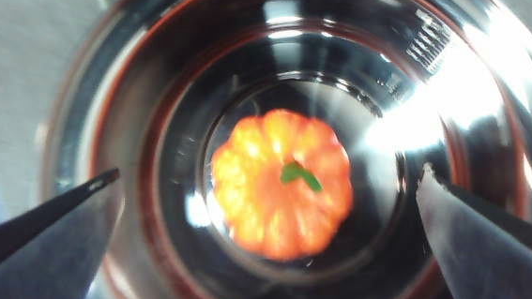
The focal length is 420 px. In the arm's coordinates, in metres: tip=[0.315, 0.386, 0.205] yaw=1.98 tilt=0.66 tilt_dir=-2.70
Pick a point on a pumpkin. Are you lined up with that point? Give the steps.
Pumpkin: pixel (281, 184)
Spot straight below the gripper: (274, 198)
Offset right in the image ≈ 0.004 m
Offset up in the image ≈ 0.008 m
Image right, in the arm's axes = (cos(yaw), sin(yaw)) = (cos(1.98), sin(1.98)) = (-0.398, 0.917)
Image up, in the arm's axes = (-sin(yaw), cos(yaw)) = (-0.917, -0.398)
Move = offset right · image right + offset up · image up = 0.004 · (-0.398, 0.917) + 0.008 · (-0.917, -0.398) = (-0.009, 0.000) m
Target = tip + move = (0.315, 0.386) + (-0.009, 0.000) = (0.306, 0.386) m
Distance to move = √((-0.009)² + 0.000²) = 0.009 m
Lined up (within 0.02 m)? 0.009 < 0.02, so yes
